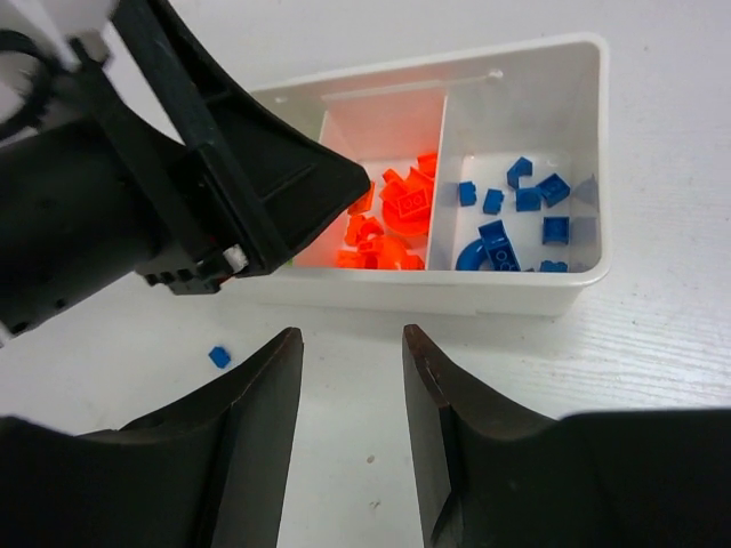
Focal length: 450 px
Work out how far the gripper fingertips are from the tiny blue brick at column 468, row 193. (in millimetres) 203
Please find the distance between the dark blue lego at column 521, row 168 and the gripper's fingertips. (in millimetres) 211
